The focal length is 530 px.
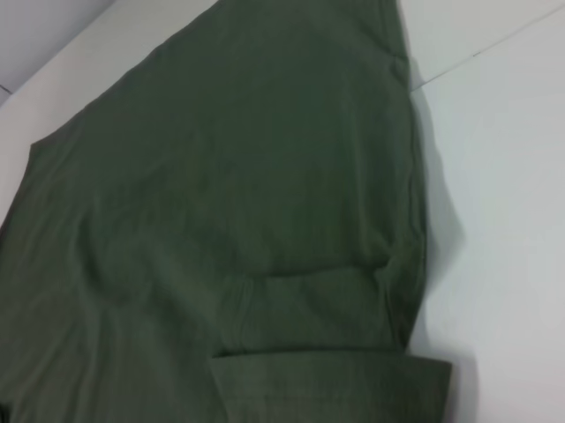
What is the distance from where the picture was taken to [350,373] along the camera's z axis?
9.12 inches

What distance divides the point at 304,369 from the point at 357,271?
52 millimetres

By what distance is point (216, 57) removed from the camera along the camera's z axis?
1.678 ft

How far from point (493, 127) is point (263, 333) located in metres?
0.15

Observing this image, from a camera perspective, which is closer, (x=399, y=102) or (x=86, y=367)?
(x=399, y=102)

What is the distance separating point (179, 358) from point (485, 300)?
175mm

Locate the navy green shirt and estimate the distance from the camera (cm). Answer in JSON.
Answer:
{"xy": [237, 203], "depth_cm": 35.9}

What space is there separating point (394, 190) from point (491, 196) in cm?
4.9

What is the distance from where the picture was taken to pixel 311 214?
0.30 m

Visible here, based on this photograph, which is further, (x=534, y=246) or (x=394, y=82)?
(x=394, y=82)

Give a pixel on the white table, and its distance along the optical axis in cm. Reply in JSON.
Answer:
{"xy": [503, 176], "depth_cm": 24.2}

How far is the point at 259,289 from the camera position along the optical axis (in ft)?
0.97

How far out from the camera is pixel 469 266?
229mm

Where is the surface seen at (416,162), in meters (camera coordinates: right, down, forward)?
(0.066, -0.026, 0.274)

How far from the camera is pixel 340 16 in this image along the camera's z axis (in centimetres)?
40.3

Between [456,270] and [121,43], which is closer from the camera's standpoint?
[456,270]

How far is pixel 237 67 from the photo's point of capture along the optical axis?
471mm

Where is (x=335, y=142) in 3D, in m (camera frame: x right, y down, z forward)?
(0.030, -0.044, 0.326)

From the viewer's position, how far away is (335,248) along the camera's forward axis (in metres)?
0.28
